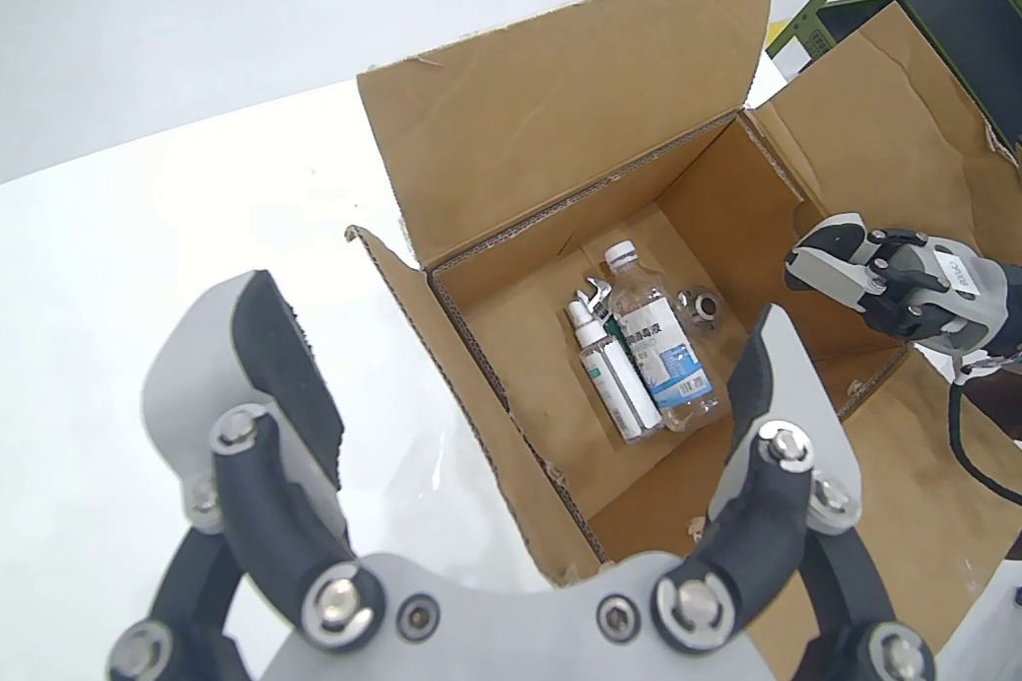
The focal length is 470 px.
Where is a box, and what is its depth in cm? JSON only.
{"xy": [569, 131], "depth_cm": 29.4}
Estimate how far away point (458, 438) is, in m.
0.417
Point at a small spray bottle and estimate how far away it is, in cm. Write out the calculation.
Position in the image: (604, 359)
Edges: (571, 301), (647, 435)
Apparent size = √((647 - 571)² + (435 - 301)²) = 154 px
Physical size ≈ 13.9 cm
Distance = focal length × physical size / apparent size = 470 × 13.9 / 154 = 42.4 cm
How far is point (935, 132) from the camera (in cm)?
32.2
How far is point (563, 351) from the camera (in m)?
0.458
